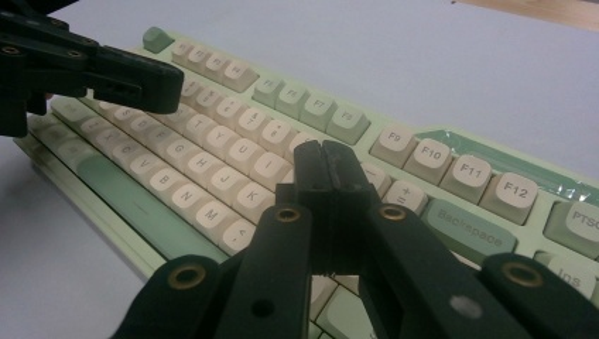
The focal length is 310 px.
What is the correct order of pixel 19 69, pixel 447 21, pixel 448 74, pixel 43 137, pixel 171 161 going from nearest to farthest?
pixel 19 69
pixel 171 161
pixel 43 137
pixel 448 74
pixel 447 21

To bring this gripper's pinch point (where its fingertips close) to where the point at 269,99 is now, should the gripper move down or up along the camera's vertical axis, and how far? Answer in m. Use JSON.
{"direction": "up", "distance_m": 0.049}

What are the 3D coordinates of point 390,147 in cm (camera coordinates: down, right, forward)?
(-1.1, 4.6, 15.3)

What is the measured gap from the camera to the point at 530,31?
26.1 cm

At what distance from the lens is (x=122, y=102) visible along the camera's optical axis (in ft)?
0.501

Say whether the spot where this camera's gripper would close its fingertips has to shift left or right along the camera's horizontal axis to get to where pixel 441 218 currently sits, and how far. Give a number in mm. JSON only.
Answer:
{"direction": "right", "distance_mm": 52}

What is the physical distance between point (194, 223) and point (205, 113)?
76mm

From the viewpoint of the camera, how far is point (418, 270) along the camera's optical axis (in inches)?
2.14

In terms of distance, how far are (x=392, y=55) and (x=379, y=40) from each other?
0.026 meters

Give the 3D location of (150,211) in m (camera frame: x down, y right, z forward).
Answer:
(0.021, -0.074, 0.153)

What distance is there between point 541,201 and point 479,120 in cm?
8.9

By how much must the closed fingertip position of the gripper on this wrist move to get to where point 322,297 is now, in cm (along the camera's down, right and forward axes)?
(4.4, 0.0, 0.8)

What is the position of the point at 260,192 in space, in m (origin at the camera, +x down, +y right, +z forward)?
(0.012, -0.019, 0.153)

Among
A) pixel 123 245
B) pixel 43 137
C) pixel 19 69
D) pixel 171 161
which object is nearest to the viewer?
pixel 19 69

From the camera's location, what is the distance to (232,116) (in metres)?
0.182

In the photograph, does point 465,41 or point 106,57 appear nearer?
point 106,57

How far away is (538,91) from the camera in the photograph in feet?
0.718

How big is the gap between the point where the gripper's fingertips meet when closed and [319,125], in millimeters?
69

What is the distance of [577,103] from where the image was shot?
208 millimetres

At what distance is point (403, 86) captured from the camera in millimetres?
235

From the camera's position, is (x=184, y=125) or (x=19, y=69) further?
(x=184, y=125)

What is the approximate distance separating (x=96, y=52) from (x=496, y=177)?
0.641 ft

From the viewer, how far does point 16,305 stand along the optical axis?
0.524 feet

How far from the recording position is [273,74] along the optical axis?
200 mm

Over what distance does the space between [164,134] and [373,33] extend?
0.208 m

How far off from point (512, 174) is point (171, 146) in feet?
0.567
